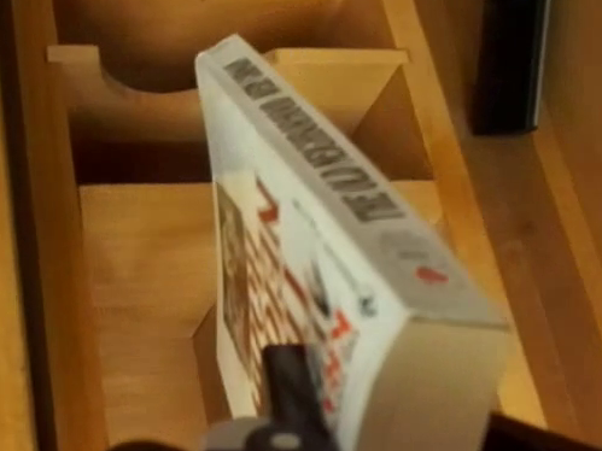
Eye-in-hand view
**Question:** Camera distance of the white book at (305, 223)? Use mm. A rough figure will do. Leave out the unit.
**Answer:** 158

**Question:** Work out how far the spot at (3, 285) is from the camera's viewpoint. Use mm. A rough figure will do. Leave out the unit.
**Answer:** 256

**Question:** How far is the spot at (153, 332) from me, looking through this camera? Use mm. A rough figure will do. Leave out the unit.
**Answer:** 455

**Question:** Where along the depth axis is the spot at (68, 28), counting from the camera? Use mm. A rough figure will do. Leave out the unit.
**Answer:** 445

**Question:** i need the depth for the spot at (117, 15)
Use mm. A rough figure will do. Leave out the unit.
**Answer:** 449

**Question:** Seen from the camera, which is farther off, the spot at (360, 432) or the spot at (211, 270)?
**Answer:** spot at (211, 270)

